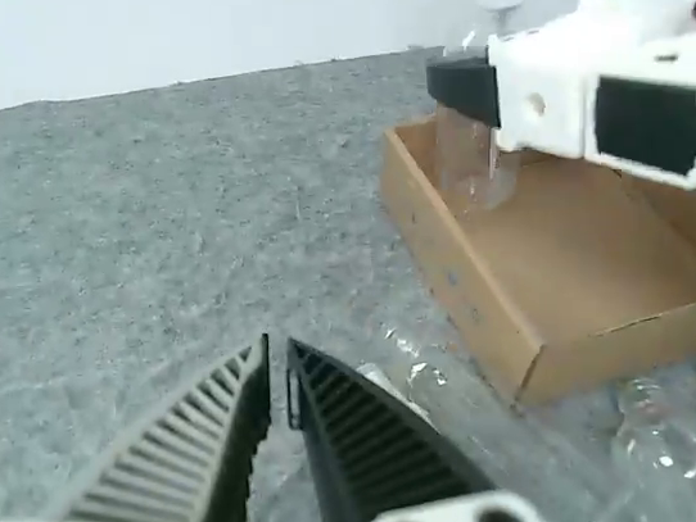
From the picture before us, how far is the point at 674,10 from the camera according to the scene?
19.6cm

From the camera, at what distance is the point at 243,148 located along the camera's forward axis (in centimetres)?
39.8

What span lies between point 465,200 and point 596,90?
162 mm

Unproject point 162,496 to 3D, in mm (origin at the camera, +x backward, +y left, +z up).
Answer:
(-81, 26, -33)

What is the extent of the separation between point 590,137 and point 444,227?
10.0 cm

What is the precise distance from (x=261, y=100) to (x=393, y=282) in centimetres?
20.7

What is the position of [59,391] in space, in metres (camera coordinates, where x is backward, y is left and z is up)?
(-0.268, 0.134, -0.061)

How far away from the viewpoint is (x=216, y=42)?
44.4cm

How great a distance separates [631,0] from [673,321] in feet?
0.421

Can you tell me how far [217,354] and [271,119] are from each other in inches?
8.09

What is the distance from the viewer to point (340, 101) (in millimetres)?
437

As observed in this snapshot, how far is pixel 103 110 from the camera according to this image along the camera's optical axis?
43.2 cm

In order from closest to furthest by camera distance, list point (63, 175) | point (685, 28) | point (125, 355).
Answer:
point (685, 28) → point (125, 355) → point (63, 175)

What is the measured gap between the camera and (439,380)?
27.0cm

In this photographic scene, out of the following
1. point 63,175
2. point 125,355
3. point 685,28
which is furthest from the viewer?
point 63,175

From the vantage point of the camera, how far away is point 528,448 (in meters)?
0.248

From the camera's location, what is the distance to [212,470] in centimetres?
8.6

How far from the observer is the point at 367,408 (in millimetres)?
106

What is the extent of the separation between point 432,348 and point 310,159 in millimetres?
167

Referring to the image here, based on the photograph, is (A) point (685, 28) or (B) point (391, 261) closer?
(A) point (685, 28)

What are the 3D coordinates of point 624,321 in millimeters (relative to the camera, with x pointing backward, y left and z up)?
(-292, -137, -30)

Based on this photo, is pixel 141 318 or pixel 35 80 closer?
pixel 141 318

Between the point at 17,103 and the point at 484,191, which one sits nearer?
the point at 484,191
